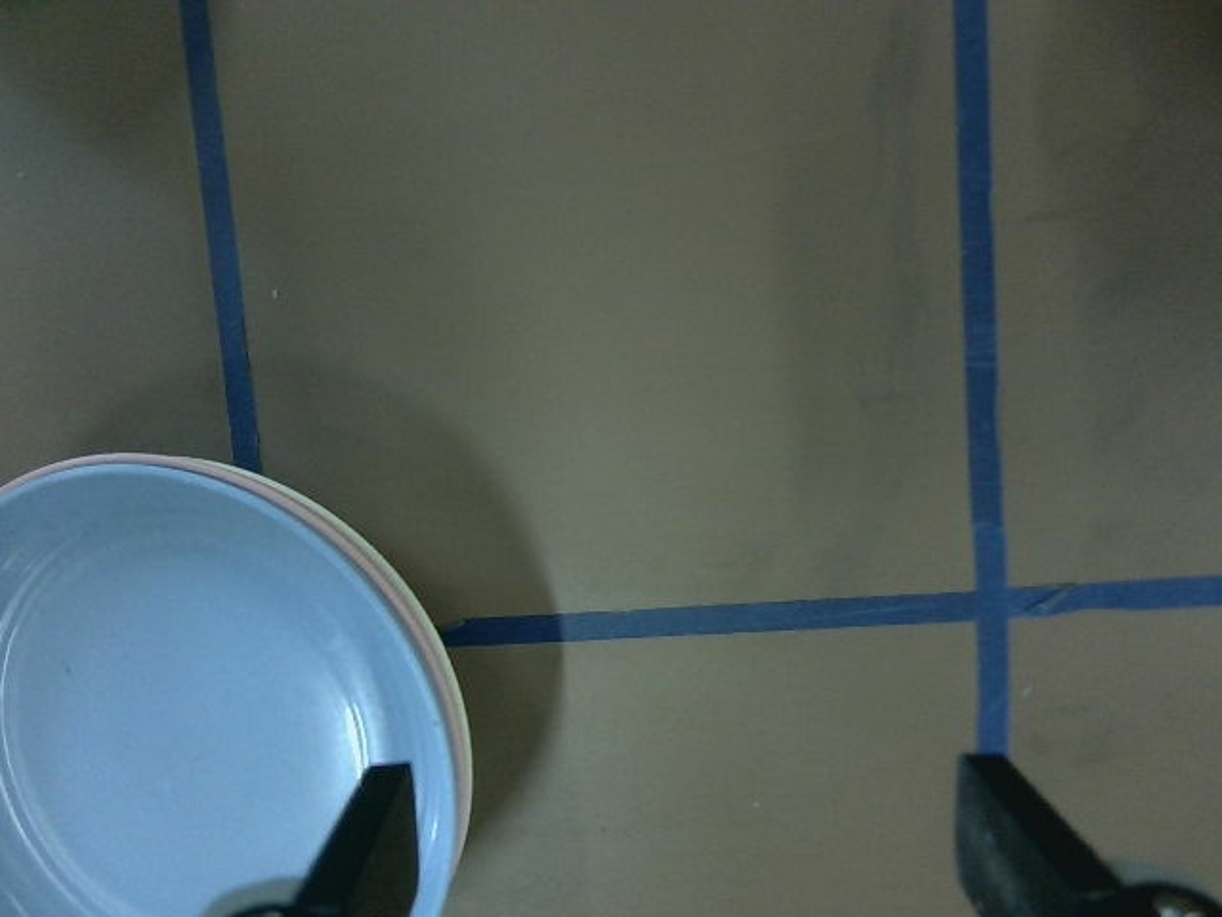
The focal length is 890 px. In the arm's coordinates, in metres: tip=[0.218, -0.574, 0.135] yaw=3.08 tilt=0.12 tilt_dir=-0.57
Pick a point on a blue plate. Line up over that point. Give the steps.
Blue plate: at (210, 673)
Spot straight below the gripper: (694, 610)
Gap right in the image ≈ -0.167 m
Gap up in the image ≈ -0.022 m
Image right, in the arm's axes = (cos(yaw), sin(yaw)) = (cos(3.08), sin(3.08)) = (-0.998, 0.062)
Image up, in the arm's axes = (-sin(yaw), cos(yaw)) = (-0.062, -0.998)
Move = gap right × image right + gap up × image up = -0.167 × (-0.998, 0.062) + (-0.022) × (-0.062, -0.998) = (0.168, 0.012) m
Goal = tip + move = (0.218, -0.574) + (0.168, 0.012) = (0.386, -0.562) m
Distance to move = √(0.168² + 0.012²) = 0.168 m
Lined up before the move (within 0.02 m)? 0.168 ≥ 0.02, so no
